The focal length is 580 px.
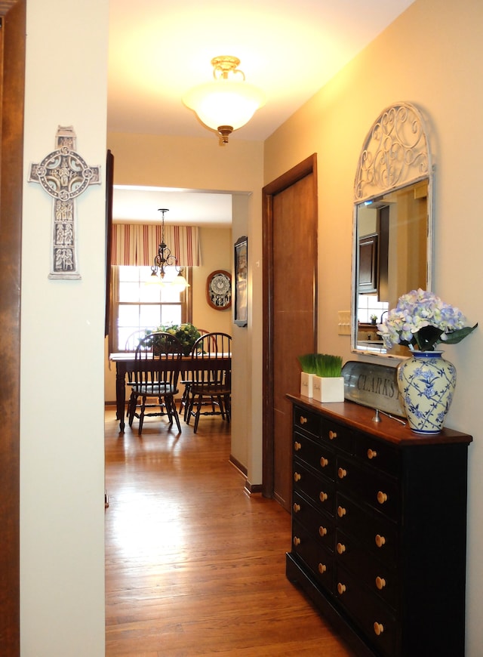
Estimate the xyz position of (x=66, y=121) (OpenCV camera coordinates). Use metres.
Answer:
(-0.48, -0.57, 1.60)

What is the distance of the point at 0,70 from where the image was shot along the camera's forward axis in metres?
1.53

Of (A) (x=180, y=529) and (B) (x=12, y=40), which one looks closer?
(B) (x=12, y=40)

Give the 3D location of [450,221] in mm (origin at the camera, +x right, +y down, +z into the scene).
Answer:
(753, -385, 2098)

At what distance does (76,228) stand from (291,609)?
195cm

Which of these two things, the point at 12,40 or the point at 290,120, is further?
the point at 290,120

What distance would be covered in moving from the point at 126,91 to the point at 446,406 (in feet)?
8.41

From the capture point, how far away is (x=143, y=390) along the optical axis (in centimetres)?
625

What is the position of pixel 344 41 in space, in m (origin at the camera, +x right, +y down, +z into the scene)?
(0.48, -1.34, 2.72)

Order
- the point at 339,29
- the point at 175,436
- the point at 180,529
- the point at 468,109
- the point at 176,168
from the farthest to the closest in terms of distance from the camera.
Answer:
the point at 175,436 > the point at 176,168 > the point at 180,529 > the point at 339,29 > the point at 468,109

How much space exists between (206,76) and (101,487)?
7.94ft

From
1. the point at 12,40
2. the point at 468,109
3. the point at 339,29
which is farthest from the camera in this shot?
the point at 339,29

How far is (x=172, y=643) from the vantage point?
91.6 inches

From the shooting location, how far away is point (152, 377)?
6.39m

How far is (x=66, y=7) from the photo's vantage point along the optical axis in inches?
62.7

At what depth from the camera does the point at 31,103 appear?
1.58 metres

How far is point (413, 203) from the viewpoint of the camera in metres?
2.33

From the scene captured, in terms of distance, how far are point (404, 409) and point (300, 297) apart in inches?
69.2

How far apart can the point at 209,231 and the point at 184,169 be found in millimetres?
4700

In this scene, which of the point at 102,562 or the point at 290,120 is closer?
the point at 102,562

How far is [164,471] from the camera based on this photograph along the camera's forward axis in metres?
4.85

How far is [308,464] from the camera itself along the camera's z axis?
8.81ft

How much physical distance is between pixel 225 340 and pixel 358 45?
21.2ft
